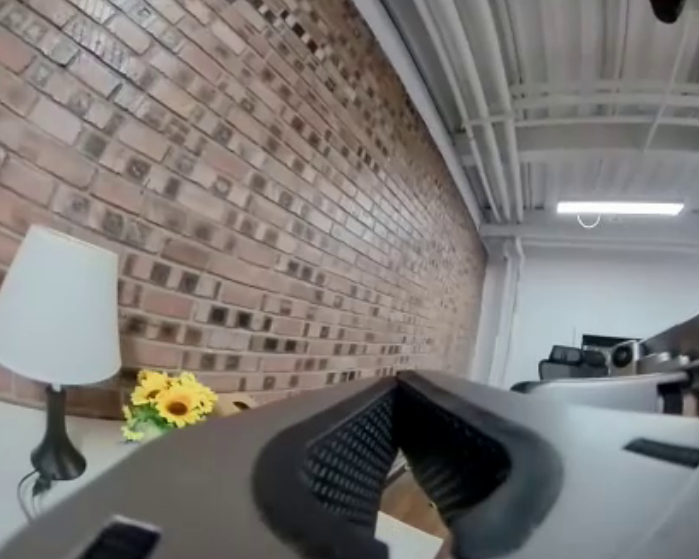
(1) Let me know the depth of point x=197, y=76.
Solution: 47.1 centimetres
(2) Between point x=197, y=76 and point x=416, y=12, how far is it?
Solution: 157.5 centimetres
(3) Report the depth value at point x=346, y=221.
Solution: 96.5 centimetres
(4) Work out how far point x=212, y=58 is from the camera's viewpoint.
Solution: 48.1 centimetres
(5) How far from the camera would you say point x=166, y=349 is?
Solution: 54.9 centimetres
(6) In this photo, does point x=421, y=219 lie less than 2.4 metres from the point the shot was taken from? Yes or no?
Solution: yes
